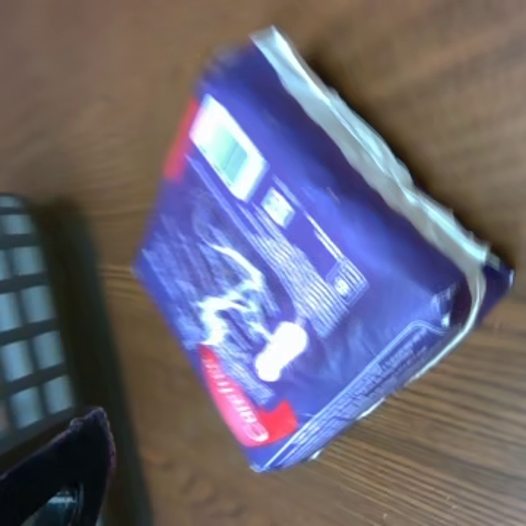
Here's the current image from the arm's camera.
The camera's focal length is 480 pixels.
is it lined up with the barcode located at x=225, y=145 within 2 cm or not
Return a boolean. False
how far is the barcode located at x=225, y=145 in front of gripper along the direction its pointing 9.7 cm or so.
